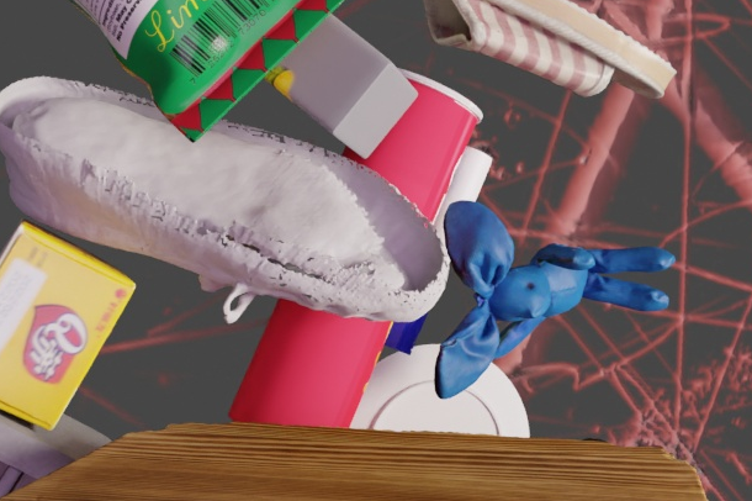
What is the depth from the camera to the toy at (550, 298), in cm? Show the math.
Opposite edges: (450, 259), (674, 259)
Actual span parallel to the image plane ≈ 14.0 cm
Span in pixels = 674 - 450 = 224 px
Focal length ≈ 1130 px
Distance = focal length · actual span / span in pixels = 1130 · 14.0 / 224 = 70.6 cm
